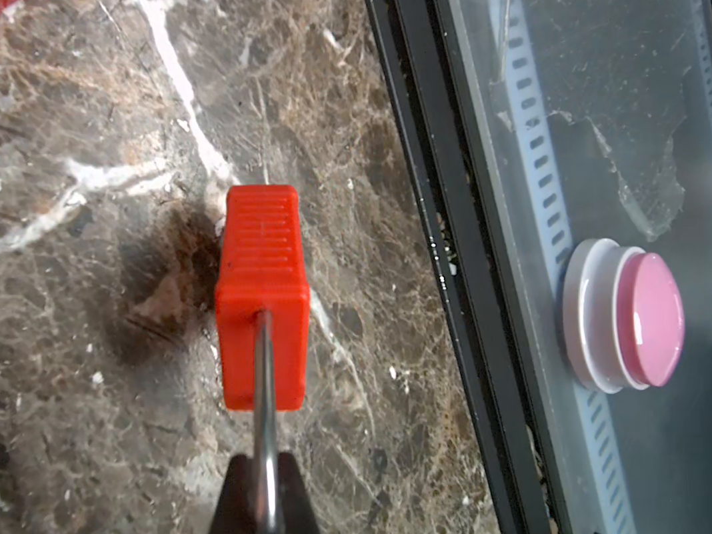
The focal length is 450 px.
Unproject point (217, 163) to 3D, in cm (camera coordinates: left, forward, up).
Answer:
(4.7, 14.3, 3.3)

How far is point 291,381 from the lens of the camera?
0.107 meters

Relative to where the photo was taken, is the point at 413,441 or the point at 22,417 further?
the point at 413,441

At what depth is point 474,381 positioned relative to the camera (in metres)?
0.244

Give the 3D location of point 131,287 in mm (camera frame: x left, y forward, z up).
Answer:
(67, 124, -6)

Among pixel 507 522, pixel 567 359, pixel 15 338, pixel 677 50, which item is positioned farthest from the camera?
pixel 677 50

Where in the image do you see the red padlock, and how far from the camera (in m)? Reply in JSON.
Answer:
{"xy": [262, 299], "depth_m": 0.097}

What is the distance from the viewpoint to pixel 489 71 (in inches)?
9.88

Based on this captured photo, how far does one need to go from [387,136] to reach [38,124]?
0.458ft

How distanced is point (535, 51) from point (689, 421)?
32.6 centimetres

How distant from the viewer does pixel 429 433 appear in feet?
0.723

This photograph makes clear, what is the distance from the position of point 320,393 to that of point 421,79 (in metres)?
0.141

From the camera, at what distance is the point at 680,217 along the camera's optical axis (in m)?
0.452

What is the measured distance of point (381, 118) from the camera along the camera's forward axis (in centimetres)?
19.8

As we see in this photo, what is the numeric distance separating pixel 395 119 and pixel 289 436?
132mm

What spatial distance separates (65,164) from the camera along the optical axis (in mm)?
109

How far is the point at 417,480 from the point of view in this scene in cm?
21.5

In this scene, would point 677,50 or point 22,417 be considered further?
point 677,50
